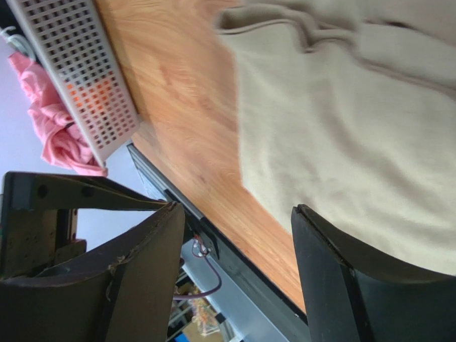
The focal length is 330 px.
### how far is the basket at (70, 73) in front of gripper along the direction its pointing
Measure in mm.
Roughly 330mm

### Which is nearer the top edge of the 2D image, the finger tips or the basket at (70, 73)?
The basket at (70, 73)

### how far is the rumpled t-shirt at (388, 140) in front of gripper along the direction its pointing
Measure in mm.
Roughly 50mm

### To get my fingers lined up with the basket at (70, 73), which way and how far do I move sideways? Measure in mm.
Left: 246mm

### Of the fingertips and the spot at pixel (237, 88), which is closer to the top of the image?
The spot at pixel (237, 88)

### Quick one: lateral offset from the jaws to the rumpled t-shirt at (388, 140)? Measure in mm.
Right: 88mm

